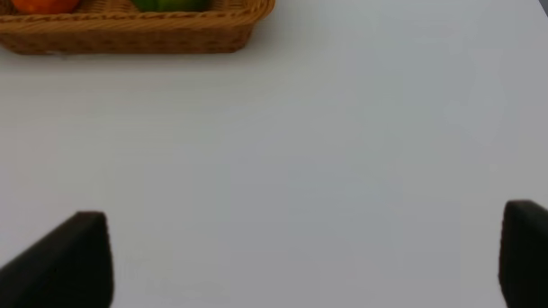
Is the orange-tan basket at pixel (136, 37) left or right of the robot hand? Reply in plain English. Compared with the jaws, the orange-tan basket at pixel (136, 37) is off to the left.
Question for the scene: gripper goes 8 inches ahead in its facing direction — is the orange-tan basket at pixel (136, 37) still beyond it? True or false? True
